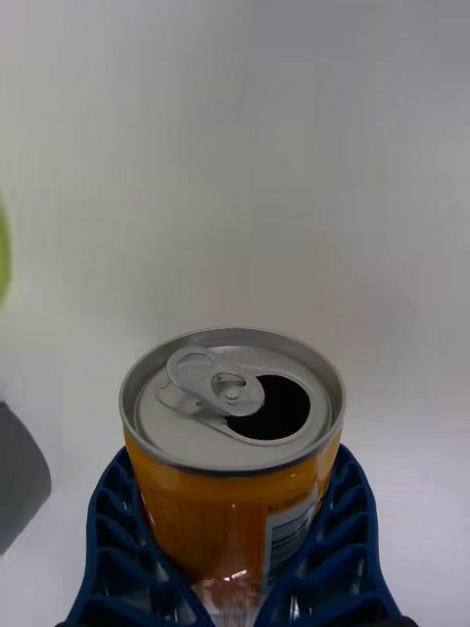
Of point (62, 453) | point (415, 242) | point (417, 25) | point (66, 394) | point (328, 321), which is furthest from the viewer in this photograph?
point (62, 453)

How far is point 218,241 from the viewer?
0.167 m

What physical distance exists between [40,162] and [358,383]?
18.5cm

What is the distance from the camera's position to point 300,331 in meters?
0.168

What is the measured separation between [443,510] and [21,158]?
26.8 cm

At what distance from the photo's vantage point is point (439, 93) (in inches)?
4.48

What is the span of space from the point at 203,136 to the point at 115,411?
0.588 feet

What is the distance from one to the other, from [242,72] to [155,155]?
0.049 m

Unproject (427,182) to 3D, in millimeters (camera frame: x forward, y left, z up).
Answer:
(125, -64, 44)

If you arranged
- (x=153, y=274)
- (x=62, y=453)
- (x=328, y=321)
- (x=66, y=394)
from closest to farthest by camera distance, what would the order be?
(x=328, y=321)
(x=153, y=274)
(x=66, y=394)
(x=62, y=453)

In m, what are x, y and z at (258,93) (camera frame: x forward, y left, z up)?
(0.135, -0.010, 0.079)

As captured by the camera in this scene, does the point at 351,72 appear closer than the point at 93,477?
Yes

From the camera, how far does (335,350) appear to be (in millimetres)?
165

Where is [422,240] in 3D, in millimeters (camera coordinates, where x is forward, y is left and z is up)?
(133, -66, 26)

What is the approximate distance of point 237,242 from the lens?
0.163 m

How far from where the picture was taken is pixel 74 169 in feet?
0.599

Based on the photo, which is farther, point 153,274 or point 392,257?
point 153,274

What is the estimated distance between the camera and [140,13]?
5.52 inches

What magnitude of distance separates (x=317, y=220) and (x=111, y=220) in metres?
0.100

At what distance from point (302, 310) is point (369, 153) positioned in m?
0.065

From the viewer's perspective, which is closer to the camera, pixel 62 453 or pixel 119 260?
pixel 119 260

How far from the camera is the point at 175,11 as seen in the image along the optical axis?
13.5 cm

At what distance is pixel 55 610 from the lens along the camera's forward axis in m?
0.494
